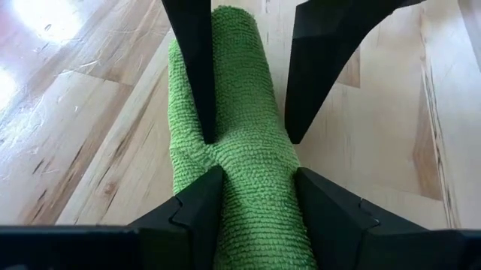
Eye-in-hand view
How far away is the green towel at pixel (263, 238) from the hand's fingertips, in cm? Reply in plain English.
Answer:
From the end effector fingertips to the green towel at pixel (263, 238) it is 2.9 centimetres.
